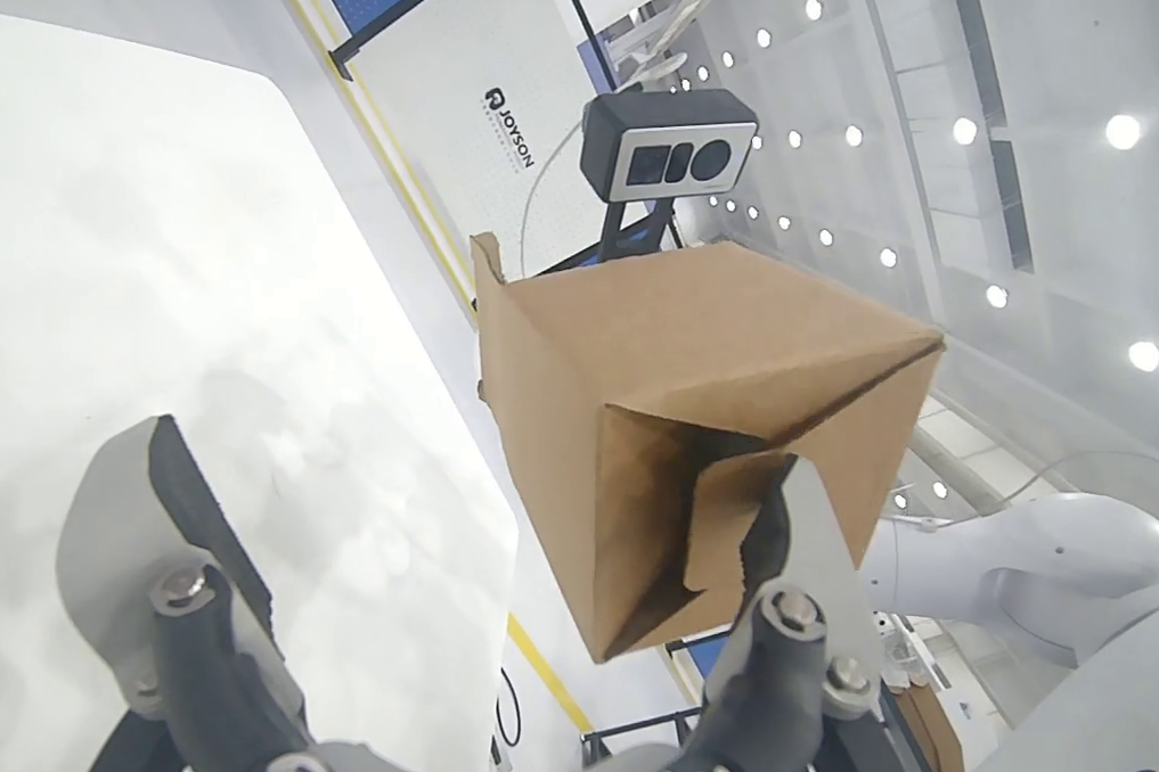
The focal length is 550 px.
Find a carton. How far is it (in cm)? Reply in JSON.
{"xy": [708, 360], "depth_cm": 11.4}
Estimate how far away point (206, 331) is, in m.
0.333
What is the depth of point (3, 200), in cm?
23.9
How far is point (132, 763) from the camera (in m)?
0.073
